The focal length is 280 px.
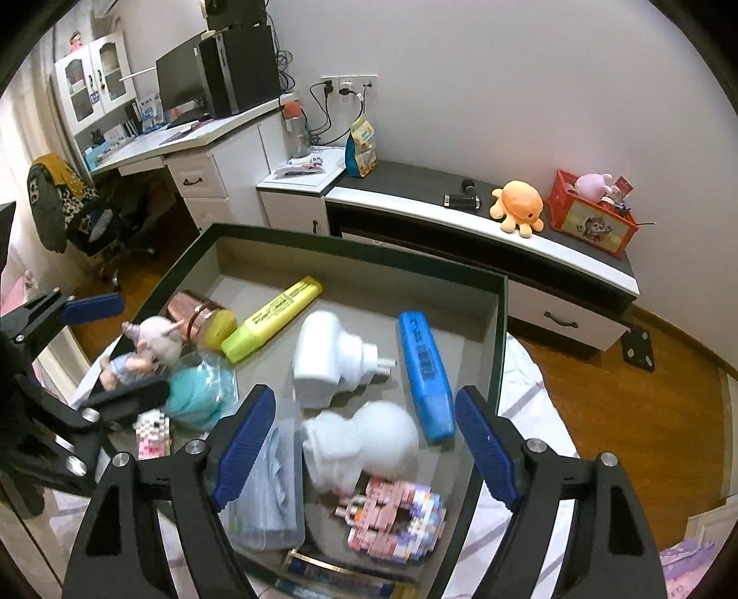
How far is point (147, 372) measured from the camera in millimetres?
159

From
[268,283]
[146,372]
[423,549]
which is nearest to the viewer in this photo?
[423,549]

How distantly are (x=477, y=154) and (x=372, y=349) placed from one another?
105.3cm

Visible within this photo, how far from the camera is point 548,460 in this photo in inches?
2.38

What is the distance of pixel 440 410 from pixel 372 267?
12.0 cm

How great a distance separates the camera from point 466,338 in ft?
0.718

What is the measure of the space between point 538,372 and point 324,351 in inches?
7.03

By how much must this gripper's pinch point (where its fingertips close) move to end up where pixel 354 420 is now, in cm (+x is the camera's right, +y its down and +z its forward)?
(-0.6, 2.0, 1.8)

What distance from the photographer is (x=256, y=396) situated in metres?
0.096

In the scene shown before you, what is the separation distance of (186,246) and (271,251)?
5.437ft

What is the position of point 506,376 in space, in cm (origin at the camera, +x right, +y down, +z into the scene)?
(11.2, 4.8, 19.9)

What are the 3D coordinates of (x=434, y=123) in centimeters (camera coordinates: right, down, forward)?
(27.1, -72.8, 87.4)

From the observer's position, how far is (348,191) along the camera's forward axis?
93.3 cm

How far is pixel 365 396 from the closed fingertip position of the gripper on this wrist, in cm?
7.2

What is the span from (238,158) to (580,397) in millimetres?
1554

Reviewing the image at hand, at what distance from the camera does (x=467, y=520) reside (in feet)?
0.342

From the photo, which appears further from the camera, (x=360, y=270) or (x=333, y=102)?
(x=333, y=102)

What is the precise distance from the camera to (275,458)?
12.7 centimetres

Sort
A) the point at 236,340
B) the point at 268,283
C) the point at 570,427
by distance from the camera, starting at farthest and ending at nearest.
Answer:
the point at 570,427 → the point at 268,283 → the point at 236,340

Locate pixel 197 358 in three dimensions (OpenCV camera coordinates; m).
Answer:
(-0.124, 0.032, 0.186)

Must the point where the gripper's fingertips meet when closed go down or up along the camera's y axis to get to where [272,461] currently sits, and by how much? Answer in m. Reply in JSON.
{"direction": "down", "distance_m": 0.037}

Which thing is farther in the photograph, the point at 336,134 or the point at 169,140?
the point at 336,134

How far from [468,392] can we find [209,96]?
1207 mm

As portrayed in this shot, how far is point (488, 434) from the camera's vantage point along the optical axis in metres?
0.078

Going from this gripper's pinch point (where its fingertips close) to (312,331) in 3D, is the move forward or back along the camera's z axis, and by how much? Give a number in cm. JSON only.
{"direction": "forward", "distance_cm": 4.8}

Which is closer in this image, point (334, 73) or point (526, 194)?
point (526, 194)

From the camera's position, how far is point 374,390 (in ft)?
0.657
